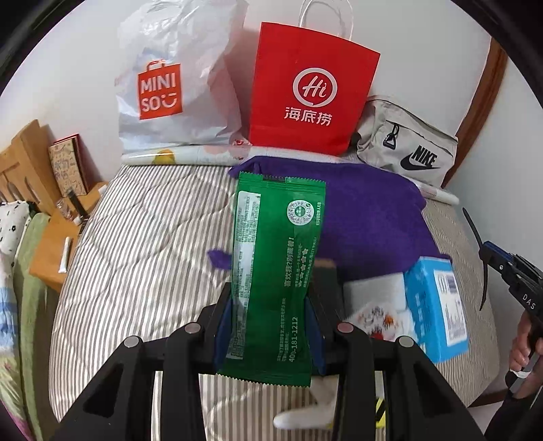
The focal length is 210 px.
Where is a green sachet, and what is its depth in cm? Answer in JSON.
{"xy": [275, 271], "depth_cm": 10.4}
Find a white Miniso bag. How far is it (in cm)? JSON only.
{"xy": [170, 85], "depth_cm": 23.9}
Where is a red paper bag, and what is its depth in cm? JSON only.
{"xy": [312, 92], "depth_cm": 31.8}
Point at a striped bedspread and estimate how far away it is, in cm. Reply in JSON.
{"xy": [143, 244], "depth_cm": 26.0}
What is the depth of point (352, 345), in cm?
6.5
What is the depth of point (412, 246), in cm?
31.3
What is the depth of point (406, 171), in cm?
41.1
